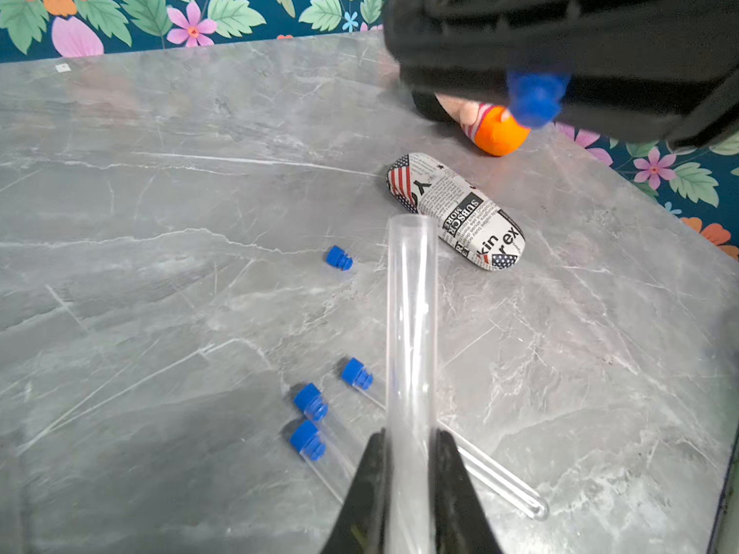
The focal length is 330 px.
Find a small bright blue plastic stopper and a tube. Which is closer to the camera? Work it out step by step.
Small bright blue plastic stopper: pixel (307, 443), depth ≈ 20.0 cm
Tube: pixel (486, 470), depth ≈ 22.5 cm
Comparison: 20.0 < 22.5
Closer to the camera: small bright blue plastic stopper
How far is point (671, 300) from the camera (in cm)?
36.6
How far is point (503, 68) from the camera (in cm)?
7.9
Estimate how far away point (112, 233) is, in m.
0.257
